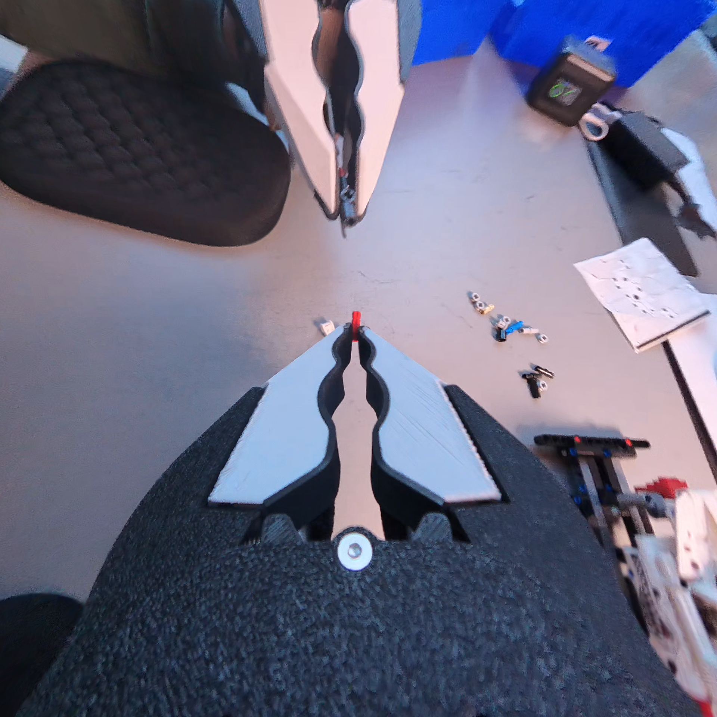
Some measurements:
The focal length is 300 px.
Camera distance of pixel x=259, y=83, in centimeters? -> 15.4 cm
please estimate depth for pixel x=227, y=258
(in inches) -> 8.6 in
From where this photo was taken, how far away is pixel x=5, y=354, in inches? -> 6.5 in
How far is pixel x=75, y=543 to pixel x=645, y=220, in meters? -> 0.610 m
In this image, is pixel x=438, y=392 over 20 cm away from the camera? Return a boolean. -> false
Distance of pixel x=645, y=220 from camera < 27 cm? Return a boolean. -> false
